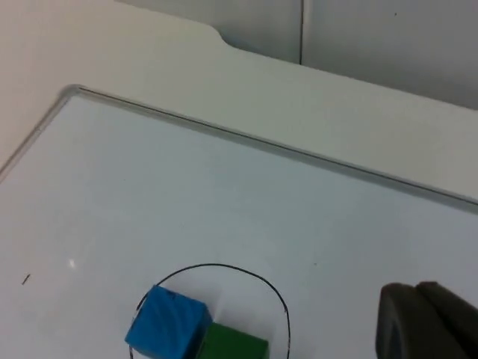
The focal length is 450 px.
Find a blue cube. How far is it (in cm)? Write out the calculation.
Pixel: (172, 321)
Edge pixels: (139, 312), (200, 342)
Size in pixels = √((200 - 139)² + (342 - 312)²) = 68 px
Actual size ≈ 5.6 cm
Depth = focal length · actual size / size in pixels = 450 · 5.6 / 68 = 37.1 cm
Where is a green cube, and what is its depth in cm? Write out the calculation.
Pixel: (222, 342)
Edge pixels: (202, 341), (267, 341)
Size in pixels = 267 - 202 = 65 px
Actual size ≈ 5.0 cm
Depth = focal length · actual size / size in pixels = 450 · 5.0 / 65 = 34.6 cm
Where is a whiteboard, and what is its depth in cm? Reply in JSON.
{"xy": [123, 196], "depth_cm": 50.2}
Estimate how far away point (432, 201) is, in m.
0.467
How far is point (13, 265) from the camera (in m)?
0.469
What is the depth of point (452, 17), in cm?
48.5
